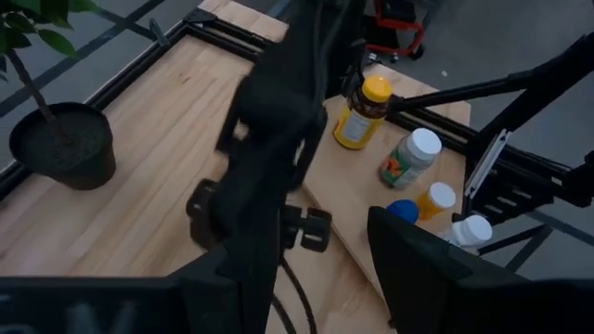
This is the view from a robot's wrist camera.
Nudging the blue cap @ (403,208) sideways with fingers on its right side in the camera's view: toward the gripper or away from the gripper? toward the gripper
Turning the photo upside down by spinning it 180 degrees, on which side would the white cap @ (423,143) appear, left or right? left
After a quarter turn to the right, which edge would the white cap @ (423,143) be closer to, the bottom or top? bottom
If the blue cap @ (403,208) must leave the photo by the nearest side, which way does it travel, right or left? right
